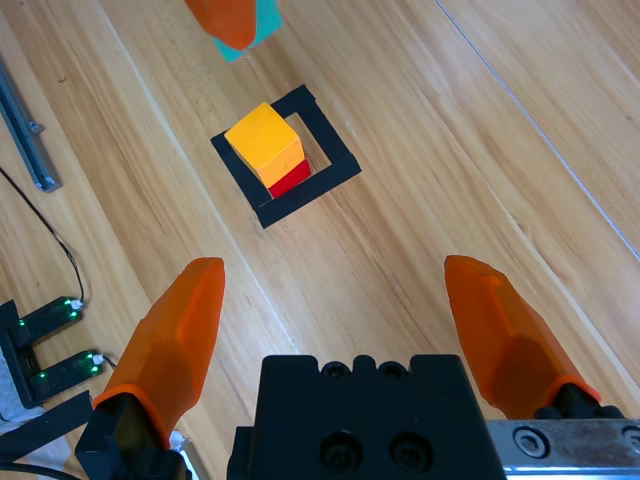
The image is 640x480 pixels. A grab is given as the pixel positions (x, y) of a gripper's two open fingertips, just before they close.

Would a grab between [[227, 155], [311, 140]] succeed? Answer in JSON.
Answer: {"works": true}

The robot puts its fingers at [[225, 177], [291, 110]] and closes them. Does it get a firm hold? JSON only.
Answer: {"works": true}

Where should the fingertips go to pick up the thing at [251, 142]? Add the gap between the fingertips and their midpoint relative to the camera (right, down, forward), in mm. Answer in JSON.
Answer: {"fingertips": [[238, 178], [299, 127]], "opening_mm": 62, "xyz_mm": [-40, -74, 306]}

